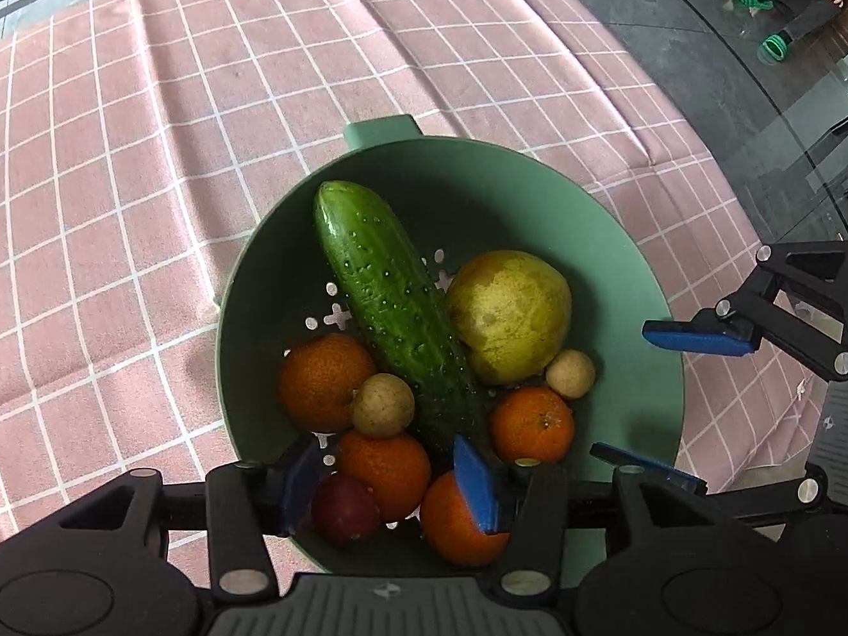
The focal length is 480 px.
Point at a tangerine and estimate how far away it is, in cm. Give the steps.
Pixel: (384, 472)
Endpoints: (357, 431), (419, 503)
Size in pixels = √((419 − 357)² + (503 − 431)²) = 95 px
Physical size ≈ 4.0 cm
Distance from the camera = focal length × physical size ÷ size in pixels = 480 × 4.0 ÷ 95 = 20.2 cm
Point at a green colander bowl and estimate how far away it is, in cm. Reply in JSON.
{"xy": [609, 222], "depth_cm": 20.8}
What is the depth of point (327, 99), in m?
0.295
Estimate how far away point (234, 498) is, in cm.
8.6
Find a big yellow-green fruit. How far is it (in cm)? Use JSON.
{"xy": [509, 315], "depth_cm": 20.6}
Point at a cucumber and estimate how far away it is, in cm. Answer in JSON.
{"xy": [391, 312], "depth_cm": 19.0}
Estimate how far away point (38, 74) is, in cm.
26.2
